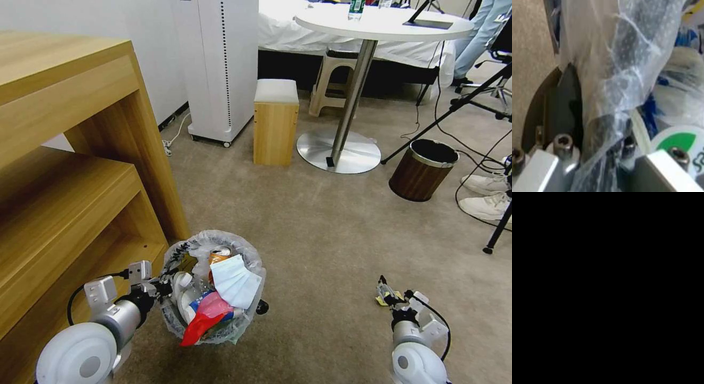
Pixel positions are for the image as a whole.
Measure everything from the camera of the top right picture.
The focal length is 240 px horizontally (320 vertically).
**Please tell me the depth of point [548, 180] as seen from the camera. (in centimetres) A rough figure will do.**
About 9 centimetres.

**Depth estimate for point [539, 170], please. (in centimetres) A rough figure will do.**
The camera is 9 centimetres from point [539, 170].

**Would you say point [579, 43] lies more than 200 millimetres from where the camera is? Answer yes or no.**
No

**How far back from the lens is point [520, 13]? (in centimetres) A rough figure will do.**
The depth is 50 centimetres.

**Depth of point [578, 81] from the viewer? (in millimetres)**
130 millimetres.

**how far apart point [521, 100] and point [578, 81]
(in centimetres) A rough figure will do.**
Looks like 34 centimetres.

